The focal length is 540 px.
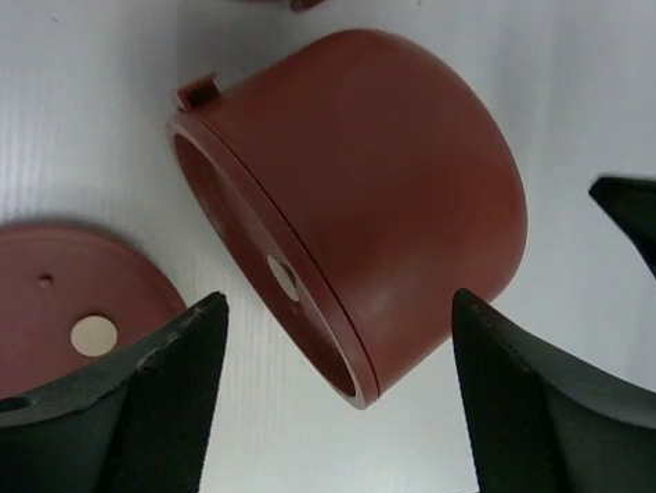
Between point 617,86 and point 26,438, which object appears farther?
point 617,86

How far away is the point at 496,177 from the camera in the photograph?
0.198m

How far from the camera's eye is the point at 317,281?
17.1 cm

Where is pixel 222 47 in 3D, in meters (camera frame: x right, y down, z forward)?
(-0.054, -0.102, 0.276)

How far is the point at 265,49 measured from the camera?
285mm

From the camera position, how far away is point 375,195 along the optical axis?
17.9 centimetres

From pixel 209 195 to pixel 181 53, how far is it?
0.237ft

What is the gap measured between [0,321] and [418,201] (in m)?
0.207

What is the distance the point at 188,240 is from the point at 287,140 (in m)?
0.133

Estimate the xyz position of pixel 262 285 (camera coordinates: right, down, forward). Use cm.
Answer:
(-3.5, 2.1, 29.5)

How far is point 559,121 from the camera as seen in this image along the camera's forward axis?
1.235 feet

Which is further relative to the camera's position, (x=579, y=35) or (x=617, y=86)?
(x=617, y=86)

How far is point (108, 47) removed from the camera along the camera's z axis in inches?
10.07

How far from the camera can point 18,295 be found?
25.9 centimetres

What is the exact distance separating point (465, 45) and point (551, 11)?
7.4 cm

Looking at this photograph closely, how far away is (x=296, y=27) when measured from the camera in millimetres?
289

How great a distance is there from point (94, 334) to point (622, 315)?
40.3cm

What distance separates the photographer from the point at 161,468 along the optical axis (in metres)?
0.097

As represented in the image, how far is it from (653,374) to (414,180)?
424 mm

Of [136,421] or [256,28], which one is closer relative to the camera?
[136,421]

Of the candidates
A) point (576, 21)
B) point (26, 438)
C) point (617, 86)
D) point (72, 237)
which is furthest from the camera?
point (617, 86)

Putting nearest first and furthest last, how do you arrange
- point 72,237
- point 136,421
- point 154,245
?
point 136,421 → point 72,237 → point 154,245

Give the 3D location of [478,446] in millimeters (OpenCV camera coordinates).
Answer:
(33, 44, 119)
